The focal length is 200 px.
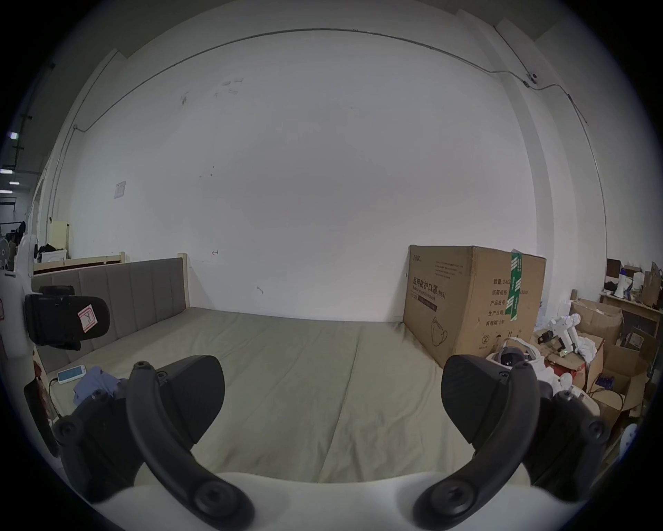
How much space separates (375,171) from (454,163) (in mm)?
627

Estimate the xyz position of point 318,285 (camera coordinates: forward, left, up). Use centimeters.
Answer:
(118.6, 7.6, -11.9)

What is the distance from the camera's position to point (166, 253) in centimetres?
115.9

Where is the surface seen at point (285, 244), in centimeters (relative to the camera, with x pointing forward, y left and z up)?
(116.3, 27.8, 12.8)

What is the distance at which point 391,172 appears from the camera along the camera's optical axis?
44.24 inches

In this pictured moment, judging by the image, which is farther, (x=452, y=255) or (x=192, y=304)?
(x=192, y=304)

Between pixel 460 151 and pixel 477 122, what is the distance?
18.44 inches

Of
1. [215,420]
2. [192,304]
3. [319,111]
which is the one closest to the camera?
[215,420]

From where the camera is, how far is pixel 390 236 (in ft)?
3.815

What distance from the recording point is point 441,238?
1155 mm

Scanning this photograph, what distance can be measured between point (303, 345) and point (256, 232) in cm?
72.9

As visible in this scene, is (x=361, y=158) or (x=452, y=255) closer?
(x=452, y=255)

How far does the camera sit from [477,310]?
1.891 feet

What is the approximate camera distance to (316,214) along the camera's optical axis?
114.8 centimetres

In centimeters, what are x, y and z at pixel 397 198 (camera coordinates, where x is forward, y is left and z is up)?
(113.9, -41.8, 42.3)

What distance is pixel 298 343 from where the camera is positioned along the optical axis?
2.812 feet

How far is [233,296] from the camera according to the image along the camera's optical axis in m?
1.189

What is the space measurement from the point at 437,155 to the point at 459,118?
518mm

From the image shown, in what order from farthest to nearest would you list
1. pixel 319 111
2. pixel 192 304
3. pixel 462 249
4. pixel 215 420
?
pixel 192 304 > pixel 319 111 > pixel 462 249 > pixel 215 420

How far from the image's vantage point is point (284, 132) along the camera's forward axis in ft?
3.590

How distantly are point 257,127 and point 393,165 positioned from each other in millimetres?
972

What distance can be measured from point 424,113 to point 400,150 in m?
0.448

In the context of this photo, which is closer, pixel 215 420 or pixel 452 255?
pixel 215 420
